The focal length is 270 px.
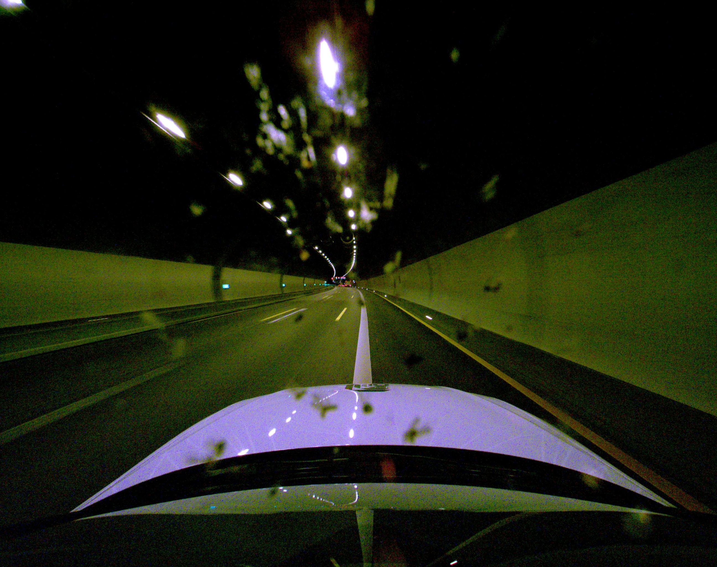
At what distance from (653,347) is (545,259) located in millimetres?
2676

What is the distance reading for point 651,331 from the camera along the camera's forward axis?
377 cm

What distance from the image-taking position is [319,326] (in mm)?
9588

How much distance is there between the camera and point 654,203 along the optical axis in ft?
11.9

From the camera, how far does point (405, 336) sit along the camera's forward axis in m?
7.59

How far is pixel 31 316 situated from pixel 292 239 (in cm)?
2438

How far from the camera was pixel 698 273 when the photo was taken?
3.26 m

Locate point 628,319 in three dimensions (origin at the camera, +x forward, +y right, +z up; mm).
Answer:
(4115, 4068, -568)

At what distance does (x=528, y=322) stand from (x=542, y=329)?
58cm

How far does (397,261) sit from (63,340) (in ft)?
76.4

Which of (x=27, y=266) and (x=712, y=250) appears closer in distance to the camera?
(x=712, y=250)

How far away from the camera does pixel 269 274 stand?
120 feet

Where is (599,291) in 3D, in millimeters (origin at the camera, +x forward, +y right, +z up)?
(4670, 4100, -162)

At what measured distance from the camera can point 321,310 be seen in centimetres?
1524

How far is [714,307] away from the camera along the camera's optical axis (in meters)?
3.11

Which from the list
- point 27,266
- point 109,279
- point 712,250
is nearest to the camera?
point 712,250

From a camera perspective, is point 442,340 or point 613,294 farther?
point 442,340

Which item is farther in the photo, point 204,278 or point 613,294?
point 204,278

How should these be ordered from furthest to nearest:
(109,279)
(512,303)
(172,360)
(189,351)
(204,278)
(204,278) → (109,279) → (512,303) → (189,351) → (172,360)

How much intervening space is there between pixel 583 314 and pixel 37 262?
1764 cm

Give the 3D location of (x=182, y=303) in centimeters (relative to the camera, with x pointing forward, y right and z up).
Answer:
(1853, -1249, -148)

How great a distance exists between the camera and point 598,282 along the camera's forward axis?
4.69 metres

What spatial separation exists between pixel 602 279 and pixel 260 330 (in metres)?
8.94
